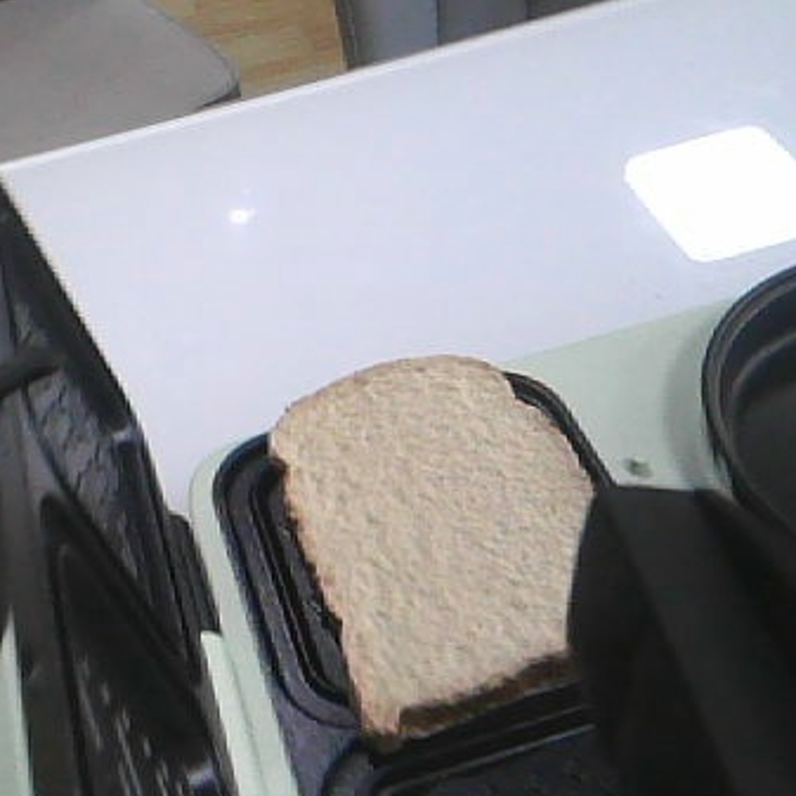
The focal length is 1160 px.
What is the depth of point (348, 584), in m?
0.371
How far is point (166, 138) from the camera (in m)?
0.709
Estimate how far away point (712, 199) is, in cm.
60.9
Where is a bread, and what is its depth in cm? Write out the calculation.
Pixel: (438, 494)
Edge pixels: (317, 578), (592, 485)
Span in the image = √((592 - 317)² + (578 - 485)²) = 290 px
Real span ≈ 9.7 cm
Depth = focal length · real span / span in the image = 1160 · 9.7 / 290 = 38.8 cm
